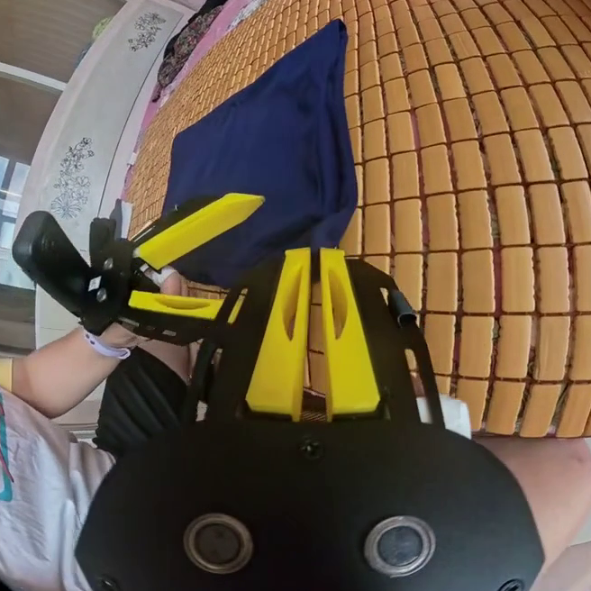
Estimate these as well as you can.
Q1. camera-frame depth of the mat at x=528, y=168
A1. 9.9 centimeters, roughly.

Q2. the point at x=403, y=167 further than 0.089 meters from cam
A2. Yes.

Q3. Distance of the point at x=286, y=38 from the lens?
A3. Roughly 27.6 centimeters from the viewpoint.

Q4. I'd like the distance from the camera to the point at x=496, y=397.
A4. Looks like 11.8 centimeters.

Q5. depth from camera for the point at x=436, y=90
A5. I'd estimate 13.2 centimeters.

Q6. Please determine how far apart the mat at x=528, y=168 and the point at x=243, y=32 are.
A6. It comes to 69.3 centimeters.

